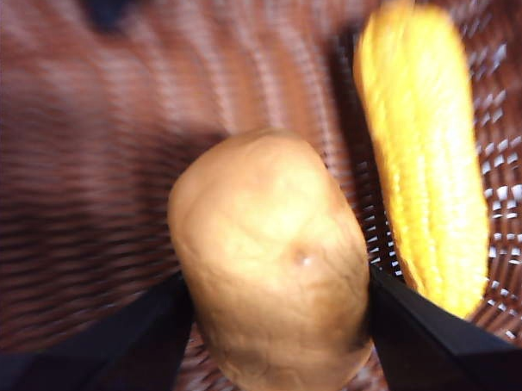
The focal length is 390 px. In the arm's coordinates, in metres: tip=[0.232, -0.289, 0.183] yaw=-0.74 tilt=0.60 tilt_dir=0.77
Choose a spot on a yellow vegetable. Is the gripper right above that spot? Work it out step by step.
Yellow vegetable: pixel (409, 61)
Going straight down, the gripper lands at: (279, 276)
Error right in the image ~ 0.054 m
Error up in the image ~ 0.085 m
Image right, in the arm's axes = (cos(yaw), sin(yaw)) = (cos(-0.74), sin(-0.74)) = (0.738, -0.674)
Image up, in the arm's axes = (-sin(yaw), cos(yaw)) = (0.674, 0.738)
Move = error right * image right + error up * image up = 0.054 * (0.738, -0.674) + 0.085 * (0.674, 0.738) = (0.097, 0.026) m
Goal = tip + move = (0.232, -0.289) + (0.097, 0.026) = (0.329, -0.263) m
Distance to move = sqrt(0.097**2 + 0.026**2) = 0.100 m
Lined up (within 0.02 m)? 0.100 >= 0.02, so no
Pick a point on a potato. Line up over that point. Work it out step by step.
Potato: pixel (268, 239)
Going straight down, the gripper lands at: (279, 276)
Error right in the image ~ -0.003 m
Error up in the image ~ 0.007 m
Image right, in the arm's axes = (cos(yaw), sin(yaw)) = (cos(-0.74), sin(-0.74)) = (0.738, -0.674)
Image up, in the arm's axes = (-sin(yaw), cos(yaw)) = (0.674, 0.738)
Move = error right * image right + error up * image up = -0.003 * (0.738, -0.674) + 0.007 * (0.674, 0.738) = (0.003, 0.007) m
Goal = tip + move = (0.232, -0.289) + (0.003, 0.007) = (0.235, -0.282) m
Distance to move = sqrt(0.003**2 + 0.007**2) = 0.008 m
Lined up before the move (within 0.02 m)? 0.008 < 0.02, so yes
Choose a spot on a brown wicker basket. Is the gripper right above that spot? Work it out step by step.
Brown wicker basket: pixel (107, 114)
Going straight down, the gripper lands at: (279, 276)
Error right in the image ~ -0.074 m
Error up in the image ~ 0.071 m
Image right, in the arm's axes = (cos(yaw), sin(yaw)) = (cos(-0.74), sin(-0.74)) = (0.738, -0.674)
Image up, in the arm's axes = (-sin(yaw), cos(yaw)) = (0.674, 0.738)
Move = error right * image right + error up * image up = -0.074 * (0.738, -0.674) + 0.071 * (0.674, 0.738) = (-0.007, 0.102) m
Goal = tip + move = (0.232, -0.289) + (-0.007, 0.102) = (0.225, -0.187) m
Distance to move = sqrt((-0.007)**2 + 0.102**2) = 0.102 m
Lined up (within 0.02 m)? 0.102 >= 0.02, so no
